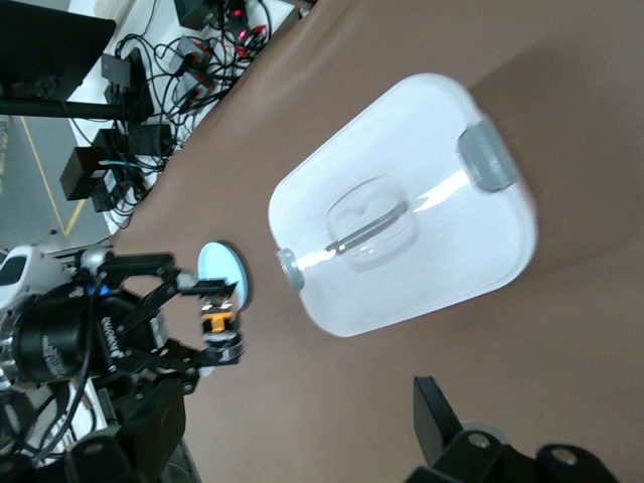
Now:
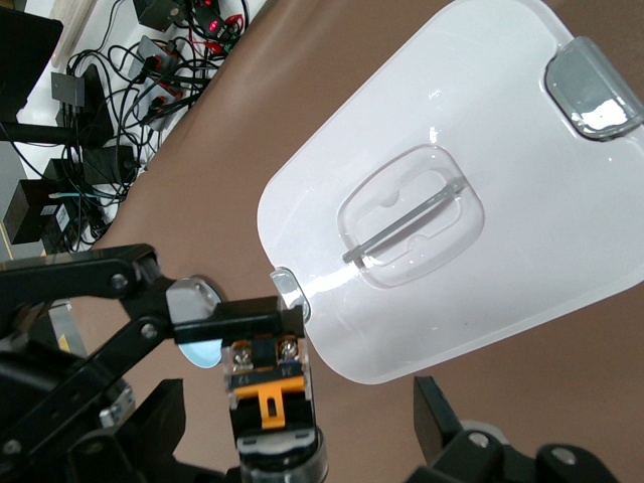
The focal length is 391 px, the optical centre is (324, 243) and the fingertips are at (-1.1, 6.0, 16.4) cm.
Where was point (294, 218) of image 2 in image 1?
[295, 215]
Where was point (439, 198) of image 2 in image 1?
[391, 214]
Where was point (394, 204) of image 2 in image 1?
[363, 214]
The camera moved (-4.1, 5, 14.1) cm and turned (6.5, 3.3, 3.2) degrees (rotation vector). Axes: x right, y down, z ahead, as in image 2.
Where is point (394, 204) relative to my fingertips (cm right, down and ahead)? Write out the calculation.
In image 1: (363, 214)
Lens distortion: small
With the camera's turn undone = (363, 214) rotated by (-6.5, -3.3, -3.2) degrees = (340, 257)
Disparity in x = 340 - 394 = -54 px
Pixels from centre = 340 - 324 = 16 px
Depth = (focal length * move right - pixels from centre * move ahead) / disparity = (391 * (-4.1) - 16 * 14.1) / (-54) = (-1603.1 - 225.6) / (-54) = -1828.7 / (-54) = 33.9 cm
Right of the camera = (x - centre x) * depth / focal length = (394 - 324) * 33.9 / 391 = 6.1 cm
Down from the camera = (y - centre y) * depth / focal length = (204 - 243) * 33.9 / 391 = -3.4 cm
From the fingertips = (right, down, depth) - fingertips = (6.1, -3.4, 33.9) - (-1.1, 6.0, 16.4) = (7.2, -9.4, 17.5) cm
Between the fingers? no
